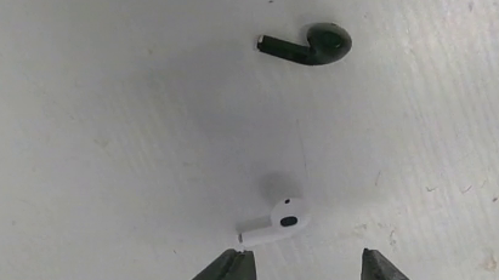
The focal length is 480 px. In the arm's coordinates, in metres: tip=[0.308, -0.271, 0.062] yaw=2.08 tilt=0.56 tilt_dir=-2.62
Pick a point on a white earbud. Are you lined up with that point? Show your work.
White earbud: pixel (277, 223)
Spot straight below the gripper: (306, 211)
Offset right in the image: about -0.011 m
Offset up in the image: about -0.005 m
Image right, in the arm's axes = (cos(yaw), sin(yaw)) = (cos(2.08), sin(2.08)) = (-0.487, 0.873)
Image up, in the arm's axes = (-sin(yaw), cos(yaw)) = (-0.873, -0.487)
Move = offset right * image right + offset up * image up = -0.011 * (-0.487, 0.873) + (-0.005) * (-0.873, -0.487) = (0.010, -0.007) m
Target = tip + move = (0.308, -0.271) + (0.010, -0.007) = (0.318, -0.278) m
Length of the move = sqrt(0.010^2 + (-0.007)^2) = 0.012 m
Lined up (within 0.02 m)? 0.012 < 0.02, so yes
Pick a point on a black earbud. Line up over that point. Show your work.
Black earbud: pixel (313, 45)
Spot straight below the gripper: (306, 211)
Offset right in the image: about 0.002 m
Offset up in the image: about 0.064 m
Image right, in the arm's axes = (cos(yaw), sin(yaw)) = (cos(2.08), sin(2.08)) = (-0.487, 0.873)
Image up, in the arm's axes = (-sin(yaw), cos(yaw)) = (-0.873, -0.487)
Move = offset right * image right + offset up * image up = 0.002 * (-0.487, 0.873) + 0.064 * (-0.873, -0.487) = (-0.057, -0.029) m
Target = tip + move = (0.308, -0.271) + (-0.057, -0.029) = (0.251, -0.300) m
Length of the move = sqrt((-0.057)^2 + (-0.029)^2) = 0.064 m
Lined up already (within 0.02 m)? 0.064 >= 0.02, so no
